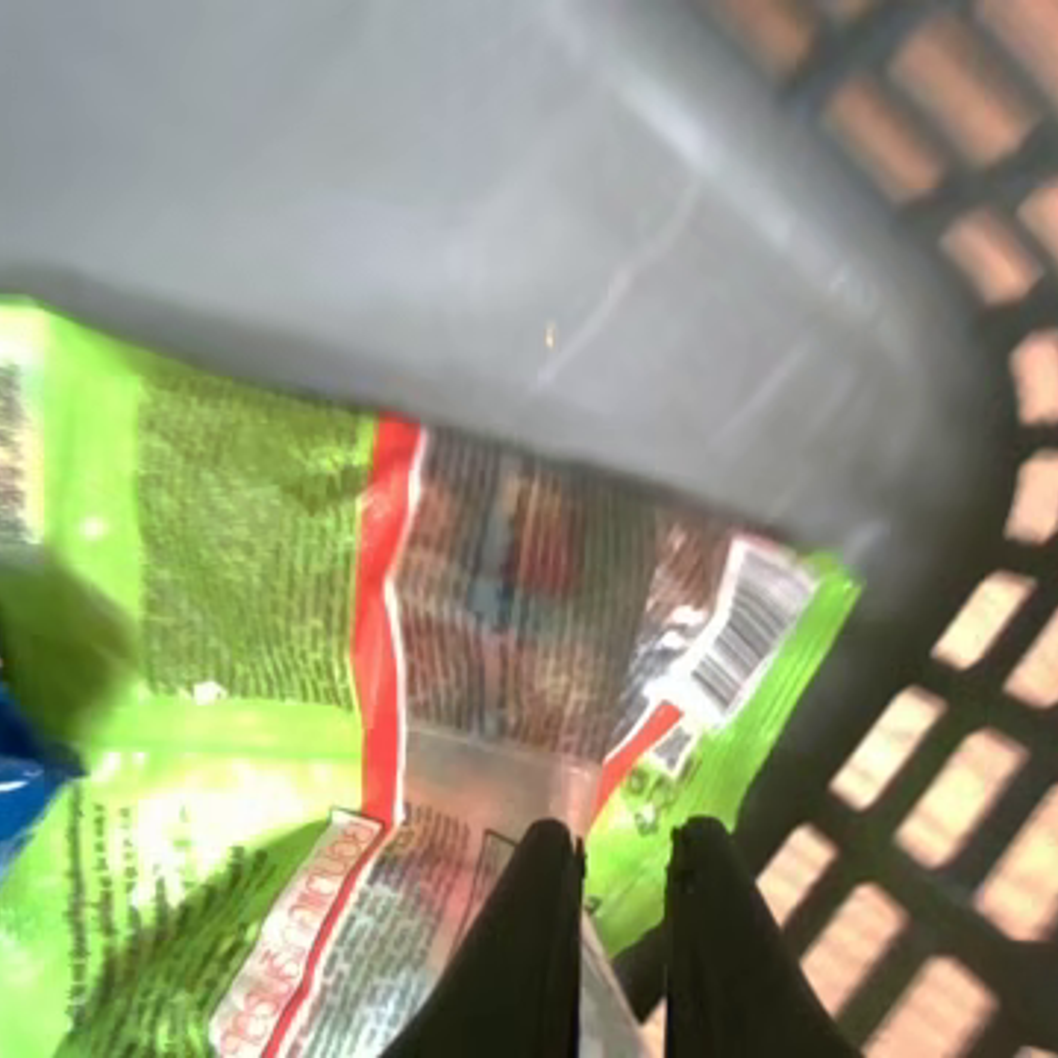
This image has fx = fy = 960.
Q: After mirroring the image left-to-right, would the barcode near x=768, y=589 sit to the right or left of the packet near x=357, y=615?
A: Left.
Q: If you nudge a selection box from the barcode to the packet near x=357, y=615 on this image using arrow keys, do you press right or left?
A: Left.
